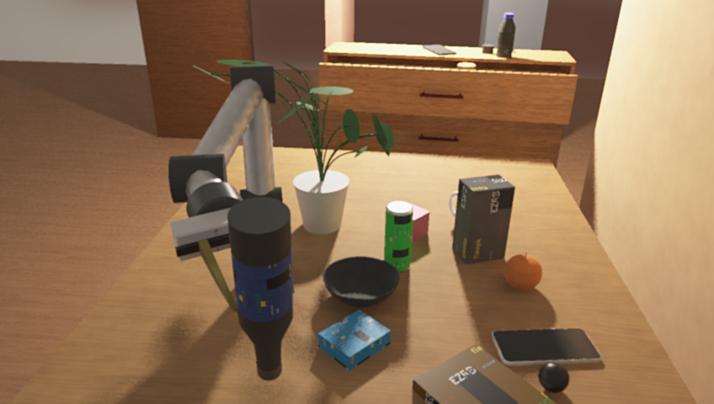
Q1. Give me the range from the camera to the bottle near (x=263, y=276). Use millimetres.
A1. 521 millimetres

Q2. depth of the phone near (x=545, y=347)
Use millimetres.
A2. 857 millimetres

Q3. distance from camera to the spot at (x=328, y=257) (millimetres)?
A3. 1105 millimetres

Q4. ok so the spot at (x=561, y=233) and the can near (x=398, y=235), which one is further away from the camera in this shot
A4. the spot at (x=561, y=233)

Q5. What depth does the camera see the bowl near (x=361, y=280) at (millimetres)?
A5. 1022 millimetres

